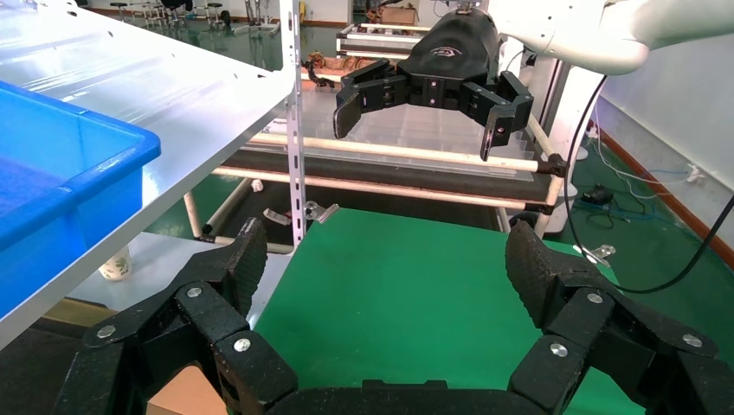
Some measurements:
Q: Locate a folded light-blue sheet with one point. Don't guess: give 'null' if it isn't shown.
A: null
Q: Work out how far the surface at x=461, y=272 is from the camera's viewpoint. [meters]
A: about 0.681 m
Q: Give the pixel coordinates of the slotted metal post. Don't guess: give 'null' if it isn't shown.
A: x=295, y=130
